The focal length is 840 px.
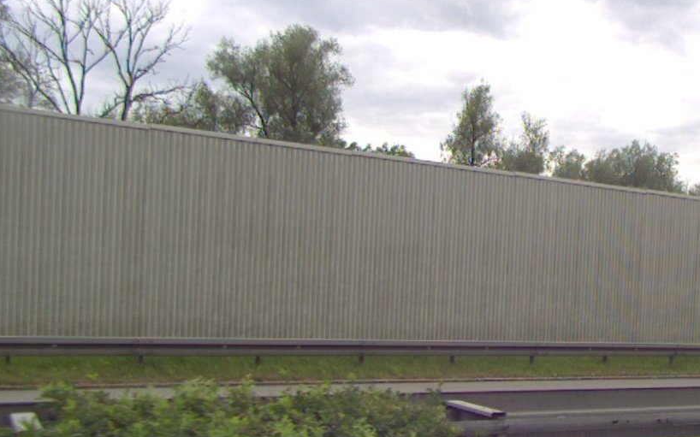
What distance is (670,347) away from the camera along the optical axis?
1896 centimetres

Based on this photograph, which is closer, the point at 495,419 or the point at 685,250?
the point at 495,419

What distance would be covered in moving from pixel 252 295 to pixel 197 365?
107 inches

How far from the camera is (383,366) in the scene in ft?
52.6

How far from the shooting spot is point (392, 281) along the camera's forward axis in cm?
1843

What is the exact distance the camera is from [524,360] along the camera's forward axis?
17534mm

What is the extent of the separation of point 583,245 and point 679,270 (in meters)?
3.31

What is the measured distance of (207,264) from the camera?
17.1 metres

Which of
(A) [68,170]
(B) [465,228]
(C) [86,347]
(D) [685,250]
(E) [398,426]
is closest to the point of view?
(E) [398,426]

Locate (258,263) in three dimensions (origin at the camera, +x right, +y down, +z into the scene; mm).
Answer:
(-1763, 902, 17407)

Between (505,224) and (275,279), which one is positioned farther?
(505,224)

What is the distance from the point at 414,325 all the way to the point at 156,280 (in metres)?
5.44

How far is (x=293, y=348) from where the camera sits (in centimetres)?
1574

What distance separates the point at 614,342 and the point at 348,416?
1623 cm

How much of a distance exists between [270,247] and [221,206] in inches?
48.1

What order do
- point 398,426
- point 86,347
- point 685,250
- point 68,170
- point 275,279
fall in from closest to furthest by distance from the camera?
point 398,426 < point 86,347 < point 68,170 < point 275,279 < point 685,250

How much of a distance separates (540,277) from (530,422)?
53.3 feet

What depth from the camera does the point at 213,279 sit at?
17.1 metres

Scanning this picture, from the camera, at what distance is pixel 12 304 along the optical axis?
9025 mm

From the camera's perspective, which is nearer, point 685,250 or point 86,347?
point 86,347

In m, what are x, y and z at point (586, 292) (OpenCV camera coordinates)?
(5.86, 1.74, 20.30)

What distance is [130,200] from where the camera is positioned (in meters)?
16.7

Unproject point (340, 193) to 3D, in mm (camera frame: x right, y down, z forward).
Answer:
(-163, -489, 18128)
